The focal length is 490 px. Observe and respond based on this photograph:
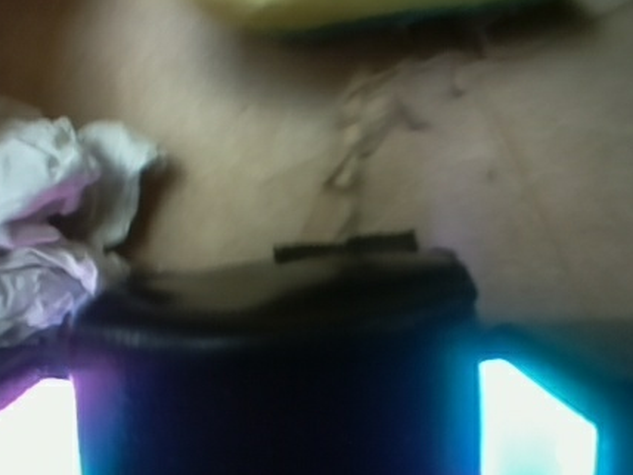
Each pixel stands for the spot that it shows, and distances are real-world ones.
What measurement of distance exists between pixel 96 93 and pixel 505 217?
0.193 ft

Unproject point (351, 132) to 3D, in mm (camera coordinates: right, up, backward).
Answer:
(5, 14, -63)

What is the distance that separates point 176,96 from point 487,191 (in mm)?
43

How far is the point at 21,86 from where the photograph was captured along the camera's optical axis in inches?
2.64

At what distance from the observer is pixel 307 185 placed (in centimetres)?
6.6

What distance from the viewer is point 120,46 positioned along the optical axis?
6.5 centimetres

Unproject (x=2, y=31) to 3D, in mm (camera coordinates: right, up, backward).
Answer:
(-48, 32, -66)

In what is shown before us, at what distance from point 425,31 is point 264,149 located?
1.01 inches

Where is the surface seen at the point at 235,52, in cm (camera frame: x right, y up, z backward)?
(-1.1, 2.5, -6.4)

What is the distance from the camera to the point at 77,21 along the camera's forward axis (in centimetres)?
6.5

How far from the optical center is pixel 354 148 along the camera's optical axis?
6.4 cm

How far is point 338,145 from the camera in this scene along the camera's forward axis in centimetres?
6.5

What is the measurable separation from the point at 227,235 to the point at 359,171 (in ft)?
0.067

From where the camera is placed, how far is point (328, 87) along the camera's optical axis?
0.212 ft

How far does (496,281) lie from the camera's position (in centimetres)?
6.5

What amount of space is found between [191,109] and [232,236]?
1.9cm

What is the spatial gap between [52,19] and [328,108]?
4.3cm

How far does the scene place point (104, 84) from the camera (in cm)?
6.6
